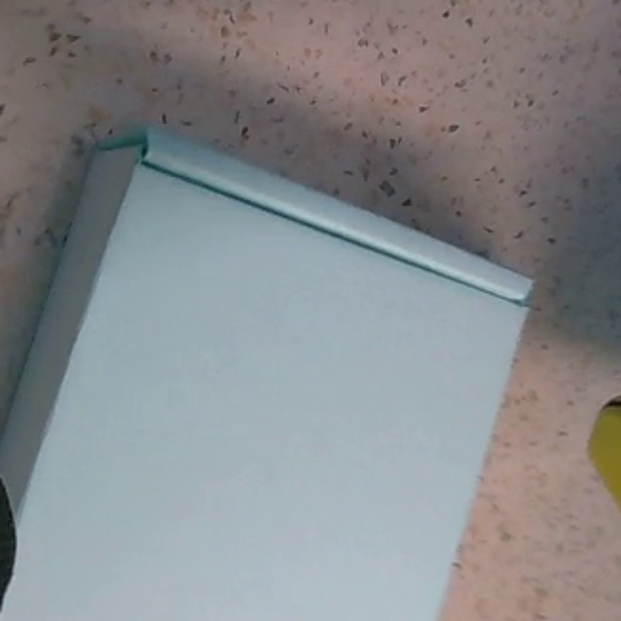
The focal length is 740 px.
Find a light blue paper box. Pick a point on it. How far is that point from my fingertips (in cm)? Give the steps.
Where the fingertips would meet: pixel (330, 517), depth ≈ 9.3 cm
Light blue paper box: pixel (240, 450), depth ≈ 15.0 cm
Ahead = object depth - fingertip depth = 15.0 - 9.3 = 5.7 cm
Right of the fingertips ≈ -1.7 cm
Down from the fingertips ≈ 0.7 cm
Total distance = sqrt(ahead^2 + right^2 + down^2) = sqrt(5.7^2 + (-1.7)^2 + 0.7^2) = 6.0 cm
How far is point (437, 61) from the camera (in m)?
0.211
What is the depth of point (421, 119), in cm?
21.1
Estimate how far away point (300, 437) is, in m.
0.156
